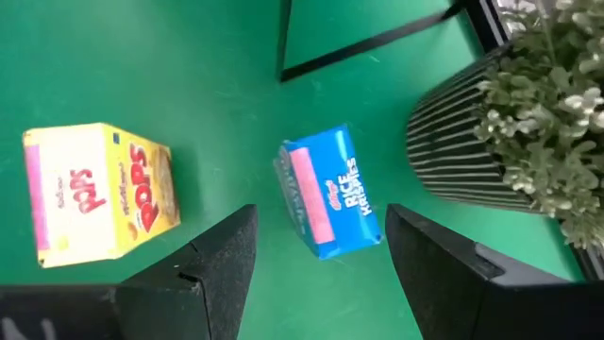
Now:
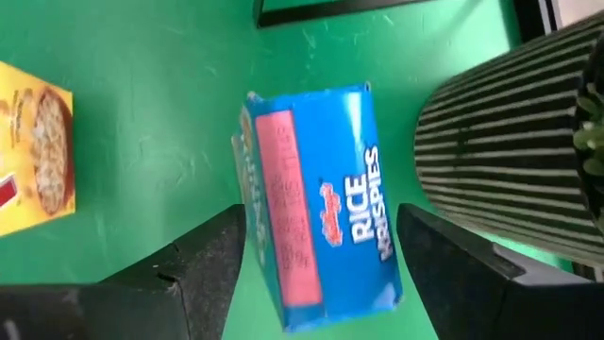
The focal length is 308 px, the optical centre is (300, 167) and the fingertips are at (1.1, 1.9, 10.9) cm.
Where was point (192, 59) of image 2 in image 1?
[239, 111]
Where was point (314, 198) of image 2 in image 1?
[323, 188]
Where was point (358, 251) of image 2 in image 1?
[350, 211]
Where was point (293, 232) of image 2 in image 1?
[315, 205]
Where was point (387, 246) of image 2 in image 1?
[366, 209]
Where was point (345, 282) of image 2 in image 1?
[348, 230]
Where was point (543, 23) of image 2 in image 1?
[495, 37]
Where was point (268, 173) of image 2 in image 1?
[299, 179]
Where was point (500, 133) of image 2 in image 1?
[452, 133]
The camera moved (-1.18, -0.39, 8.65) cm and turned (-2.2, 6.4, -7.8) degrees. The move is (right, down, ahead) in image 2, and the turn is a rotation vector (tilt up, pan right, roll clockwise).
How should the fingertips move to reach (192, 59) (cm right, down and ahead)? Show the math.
Same point in image 1: (239, 111)
Lens distortion: small
Without the rotation = (239, 111) rotated by (2.2, -6.4, 7.8) degrees = (211, 87)
Parallax in y = 87 - 59 = 28 px
Pixels from centre = 87 - 167 = -80 px
Depth = (focal length · move down - pixels from centre · move ahead) / parallax = (308 · (-0.39) - (-80) · 8.65) / 28 = (-120.12 - (-692)) / 28 = 571.88 / 28 = 20.4 cm
Right of the camera ≈ -7.2 cm
Down from the camera ≈ -7.3 cm
From the fingertips = (right, down, depth) - fingertips = (-7.2, -7.3, 20.4) - (1.1, 1.9, 10.9) = (-8.3, -9.2, 9.5) cm
Is that point where the fingertips would close? no
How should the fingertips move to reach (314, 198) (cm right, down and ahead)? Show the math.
Same point in image 1: (323, 188)
Lens distortion: small
Without the rotation = (323, 188) rotated by (2.2, -6.4, 7.8) degrees = (286, 177)
Parallax in x = 286 - 314 = -28 px
Pixels from centre = 286 - 300 = -14 px
Depth = (focal length · move right - pixels from centre · move ahead) / parallax = (308 · (-1.18) - (-14) · 8.65) / (-28) = (-363.44 - (-121.1)) / (-28) = -242.34 / (-28) = 8.7 cm
Right of the camera = (x - centre x) · depth / focal length = (314 - 300) · 8.7 / 308 = 0.4 cm
Down from the camera = (y - centre y) · depth / focal length = (198 - 167) · 8.7 / 308 = 0.9 cm
From the fingertips = (right, down, depth) - fingertips = (0.4, 0.9, 8.7) - (1.1, 1.9, 10.9) = (-0.7, -1.0, -2.2) cm
Is that point where the fingertips would close? maybe
